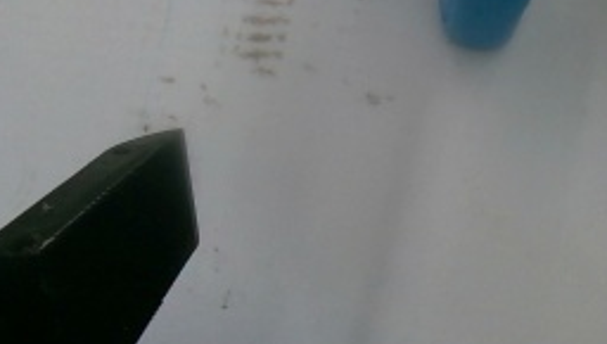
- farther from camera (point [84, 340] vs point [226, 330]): point [226, 330]
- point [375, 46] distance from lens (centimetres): 30.4
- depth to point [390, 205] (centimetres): 29.2
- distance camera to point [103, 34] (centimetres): 33.7
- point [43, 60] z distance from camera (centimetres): 34.2
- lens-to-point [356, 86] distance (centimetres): 30.3
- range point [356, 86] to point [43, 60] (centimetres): 19.7
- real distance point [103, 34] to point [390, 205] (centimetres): 20.8
